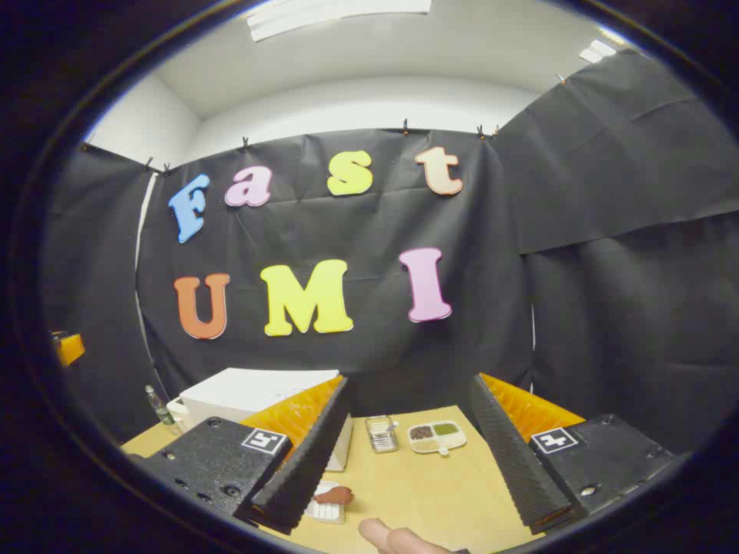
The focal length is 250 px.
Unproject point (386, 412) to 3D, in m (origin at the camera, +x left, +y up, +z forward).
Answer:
(-0.052, -0.649, 0.910)

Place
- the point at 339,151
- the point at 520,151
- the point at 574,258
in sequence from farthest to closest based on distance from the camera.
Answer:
1. the point at 339,151
2. the point at 520,151
3. the point at 574,258

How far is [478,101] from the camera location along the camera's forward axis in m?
1.298

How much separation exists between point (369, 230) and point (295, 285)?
394mm

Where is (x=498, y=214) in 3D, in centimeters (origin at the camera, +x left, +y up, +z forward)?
(-56.4, 32.3, 96.7)

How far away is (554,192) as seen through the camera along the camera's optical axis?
2.239ft

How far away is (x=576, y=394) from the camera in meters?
0.582

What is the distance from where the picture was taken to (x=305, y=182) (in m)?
1.031

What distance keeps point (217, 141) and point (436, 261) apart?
58.35 inches

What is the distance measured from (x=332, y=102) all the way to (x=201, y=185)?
0.973 meters

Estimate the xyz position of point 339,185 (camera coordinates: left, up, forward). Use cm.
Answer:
(14.4, 45.6, 103.1)

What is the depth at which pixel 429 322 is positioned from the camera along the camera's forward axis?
0.961 metres

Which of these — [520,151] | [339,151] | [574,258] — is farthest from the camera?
[339,151]

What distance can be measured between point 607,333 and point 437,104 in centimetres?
170.4

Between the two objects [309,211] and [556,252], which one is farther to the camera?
[309,211]

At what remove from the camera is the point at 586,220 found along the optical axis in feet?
1.847

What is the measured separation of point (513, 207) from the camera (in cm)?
93.7

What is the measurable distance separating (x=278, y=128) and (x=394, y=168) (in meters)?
0.730

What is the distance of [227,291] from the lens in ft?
3.087

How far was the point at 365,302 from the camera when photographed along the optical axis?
0.973 m

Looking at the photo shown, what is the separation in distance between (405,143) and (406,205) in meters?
0.424

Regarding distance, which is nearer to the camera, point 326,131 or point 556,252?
point 556,252
